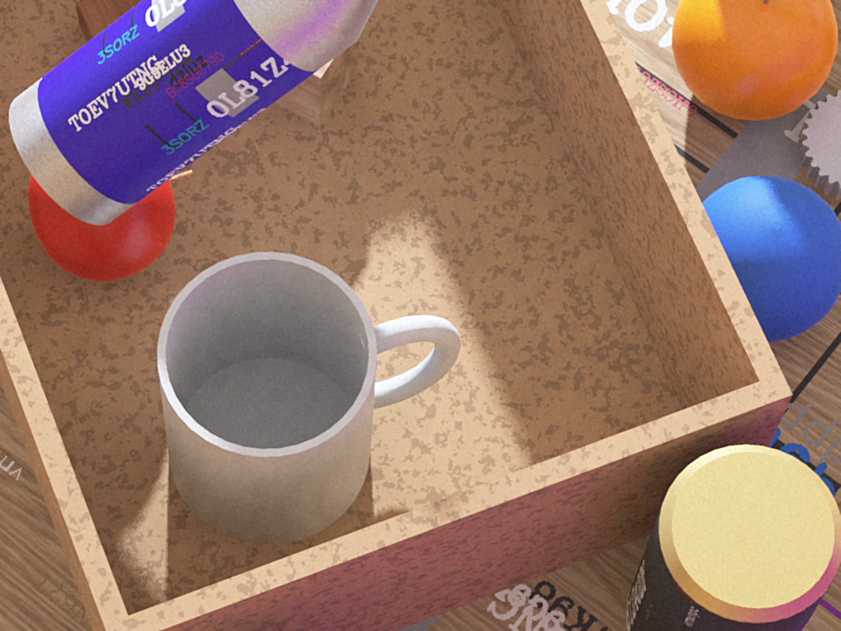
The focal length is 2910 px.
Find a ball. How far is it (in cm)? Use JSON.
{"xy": [779, 251], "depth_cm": 113.2}
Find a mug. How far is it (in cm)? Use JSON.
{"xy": [279, 389], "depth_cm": 116.4}
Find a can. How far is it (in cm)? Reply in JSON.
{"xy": [738, 546], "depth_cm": 102.6}
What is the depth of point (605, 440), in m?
1.04
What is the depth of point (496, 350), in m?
1.18
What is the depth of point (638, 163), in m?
1.11
